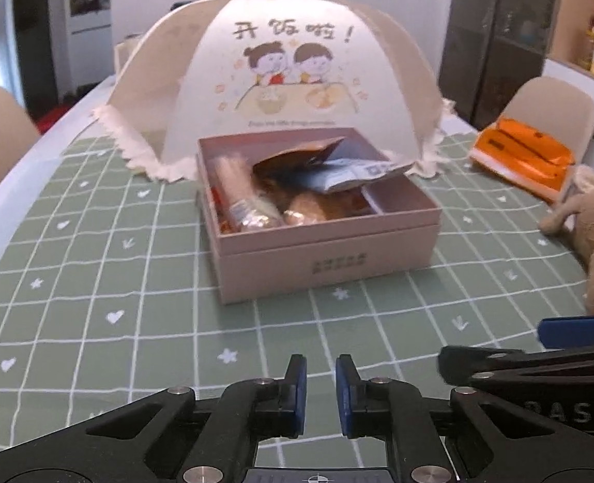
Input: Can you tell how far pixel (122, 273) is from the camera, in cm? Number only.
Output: 33.7
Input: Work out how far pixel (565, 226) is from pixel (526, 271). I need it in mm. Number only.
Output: 120
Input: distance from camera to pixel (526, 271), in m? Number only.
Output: 0.364
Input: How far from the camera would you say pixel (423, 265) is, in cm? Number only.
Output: 35.7
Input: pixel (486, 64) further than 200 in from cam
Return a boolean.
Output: false
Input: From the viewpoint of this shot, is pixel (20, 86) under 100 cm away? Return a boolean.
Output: false
